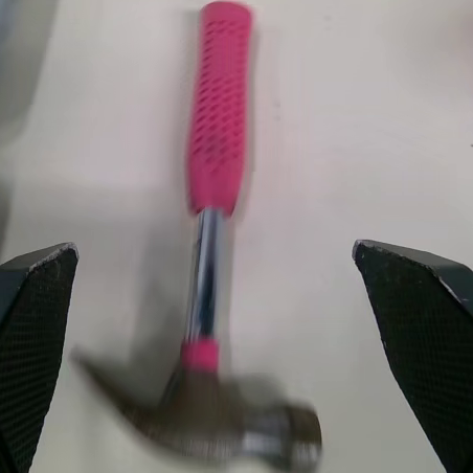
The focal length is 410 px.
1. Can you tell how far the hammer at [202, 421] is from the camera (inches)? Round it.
Roughly 5 in
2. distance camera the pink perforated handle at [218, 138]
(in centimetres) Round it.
Roughly 15 cm
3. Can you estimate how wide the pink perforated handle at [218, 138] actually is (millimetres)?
Roughly 21 mm
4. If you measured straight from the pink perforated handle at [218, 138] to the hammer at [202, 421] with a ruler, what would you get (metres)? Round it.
Roughly 0.09 m
